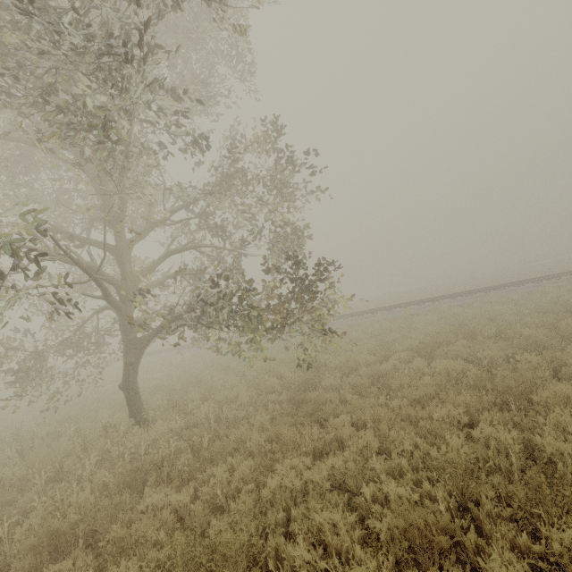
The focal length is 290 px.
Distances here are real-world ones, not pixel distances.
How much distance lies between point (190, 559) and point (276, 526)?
3.70 ft

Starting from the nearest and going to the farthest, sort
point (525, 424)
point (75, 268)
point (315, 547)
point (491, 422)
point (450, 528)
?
point (450, 528) → point (315, 547) → point (525, 424) → point (491, 422) → point (75, 268)

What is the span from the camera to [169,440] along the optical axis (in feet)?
20.5

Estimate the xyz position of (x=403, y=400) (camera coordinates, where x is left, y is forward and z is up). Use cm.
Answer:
(-269, 655, -263)

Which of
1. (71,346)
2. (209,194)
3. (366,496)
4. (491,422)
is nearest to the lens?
(366,496)

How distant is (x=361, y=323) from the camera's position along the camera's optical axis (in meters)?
19.8

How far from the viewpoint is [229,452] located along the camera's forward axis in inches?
246

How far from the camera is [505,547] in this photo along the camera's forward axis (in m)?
2.80

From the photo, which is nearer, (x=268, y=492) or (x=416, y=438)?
(x=268, y=492)

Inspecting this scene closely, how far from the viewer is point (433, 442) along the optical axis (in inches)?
193

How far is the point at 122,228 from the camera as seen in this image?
897 centimetres

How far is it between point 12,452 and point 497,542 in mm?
11506

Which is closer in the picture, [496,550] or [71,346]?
[496,550]

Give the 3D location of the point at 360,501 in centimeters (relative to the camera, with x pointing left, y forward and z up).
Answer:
(-103, 396, -298)

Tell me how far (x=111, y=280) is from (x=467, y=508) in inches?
369

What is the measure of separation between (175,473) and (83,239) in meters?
7.19

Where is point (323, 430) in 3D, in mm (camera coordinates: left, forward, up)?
(-821, 6332, -3196)

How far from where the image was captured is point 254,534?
348cm

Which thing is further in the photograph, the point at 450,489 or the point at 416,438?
the point at 416,438

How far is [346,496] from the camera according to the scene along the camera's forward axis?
4.14 m

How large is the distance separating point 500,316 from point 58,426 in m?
17.4

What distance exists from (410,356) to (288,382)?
14.3ft

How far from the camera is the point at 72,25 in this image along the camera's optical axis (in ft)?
10.9
